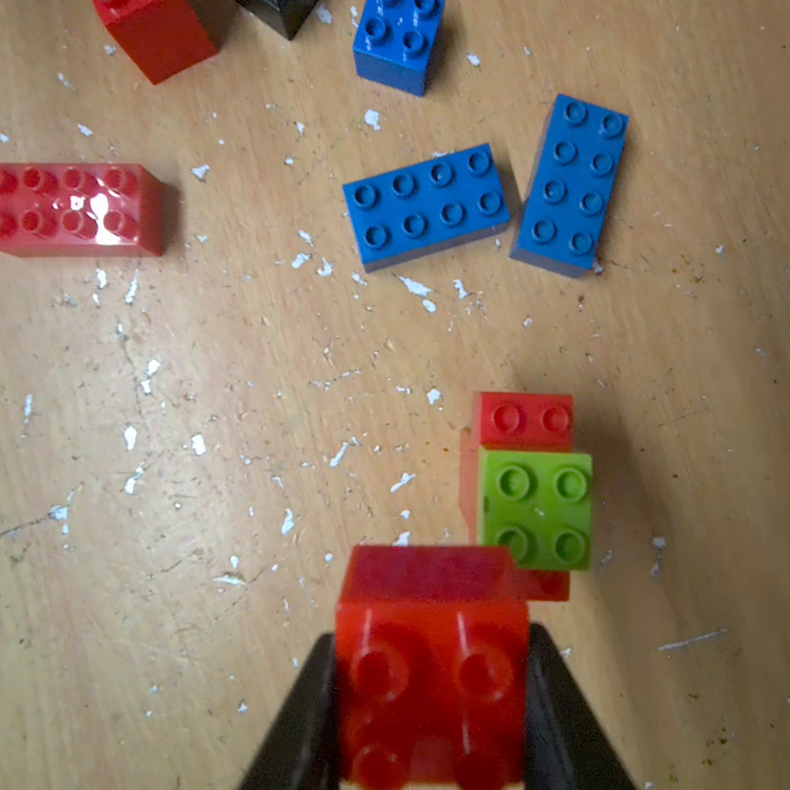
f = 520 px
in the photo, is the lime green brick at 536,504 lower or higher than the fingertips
In the photo, the lime green brick at 536,504 appears higher than the fingertips.

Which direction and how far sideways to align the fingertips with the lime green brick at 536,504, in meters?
It comes to 0.034 m to the right.

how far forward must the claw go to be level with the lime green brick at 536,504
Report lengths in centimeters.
About 5.3 cm along the axis.

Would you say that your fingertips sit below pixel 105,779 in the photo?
No.

